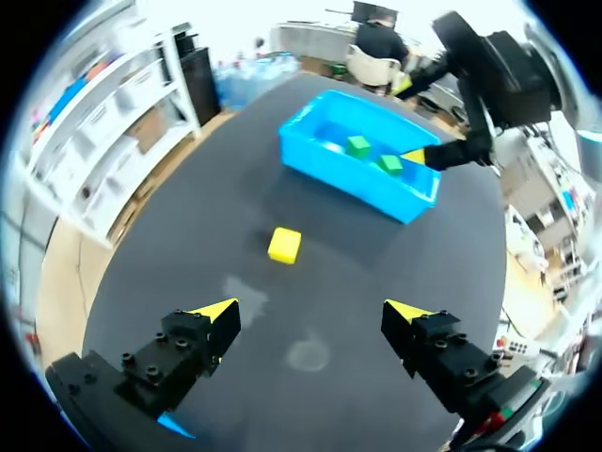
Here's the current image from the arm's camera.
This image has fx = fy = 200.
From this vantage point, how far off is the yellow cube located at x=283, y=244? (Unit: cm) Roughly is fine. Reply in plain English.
The yellow cube located at x=283, y=244 lies at roughly 22 cm from the camera.
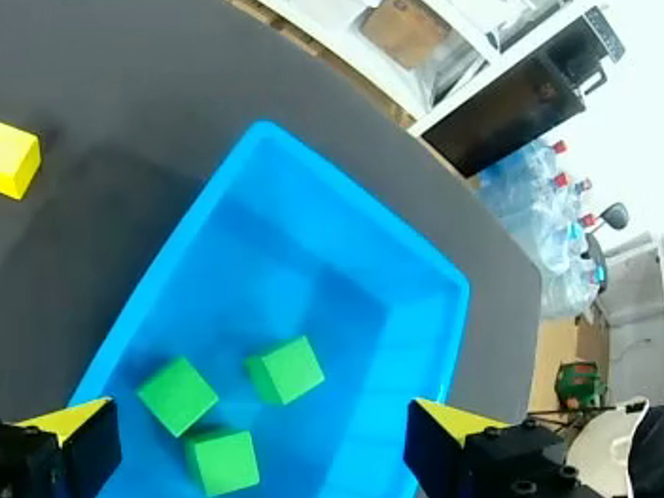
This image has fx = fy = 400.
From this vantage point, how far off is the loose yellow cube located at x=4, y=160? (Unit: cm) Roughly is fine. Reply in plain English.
The loose yellow cube located at x=4, y=160 lies at roughly 16 cm from the camera.
